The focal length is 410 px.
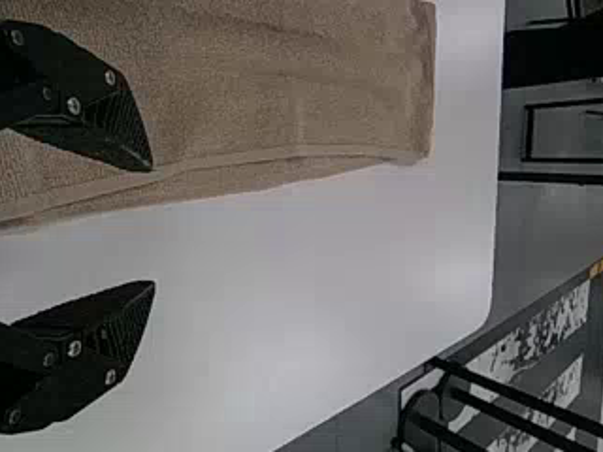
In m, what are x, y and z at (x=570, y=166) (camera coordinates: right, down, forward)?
(1.981, -0.438, 3.007)

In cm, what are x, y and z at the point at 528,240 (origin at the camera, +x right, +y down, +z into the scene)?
(151.5, 9.4, 272.8)

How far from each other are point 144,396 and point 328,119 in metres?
0.27

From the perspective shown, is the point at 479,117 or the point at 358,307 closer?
the point at 358,307

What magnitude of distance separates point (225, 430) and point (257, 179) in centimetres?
21.5

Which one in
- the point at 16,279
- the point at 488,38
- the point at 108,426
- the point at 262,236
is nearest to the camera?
the point at 16,279

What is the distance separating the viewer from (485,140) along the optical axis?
55.8cm

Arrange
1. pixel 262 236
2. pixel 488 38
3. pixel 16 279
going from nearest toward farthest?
pixel 16 279 → pixel 262 236 → pixel 488 38

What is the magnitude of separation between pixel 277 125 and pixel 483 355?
2596 mm

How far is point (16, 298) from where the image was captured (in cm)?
24.5

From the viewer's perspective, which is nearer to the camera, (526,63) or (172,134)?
(172,134)

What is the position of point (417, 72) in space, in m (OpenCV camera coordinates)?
(0.125, -0.166, 0.441)

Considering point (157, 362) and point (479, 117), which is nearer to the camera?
point (157, 362)

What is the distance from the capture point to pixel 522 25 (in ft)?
7.49

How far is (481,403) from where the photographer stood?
2.14m

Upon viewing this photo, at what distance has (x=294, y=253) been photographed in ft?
1.24

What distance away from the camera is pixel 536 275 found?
2.87 metres

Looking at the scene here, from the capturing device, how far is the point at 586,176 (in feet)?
4.07

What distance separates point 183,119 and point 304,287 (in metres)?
0.19

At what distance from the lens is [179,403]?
12.62 inches

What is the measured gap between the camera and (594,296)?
3782 millimetres

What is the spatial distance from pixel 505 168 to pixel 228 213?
2451 millimetres

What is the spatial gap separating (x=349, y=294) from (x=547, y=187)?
2.93 meters
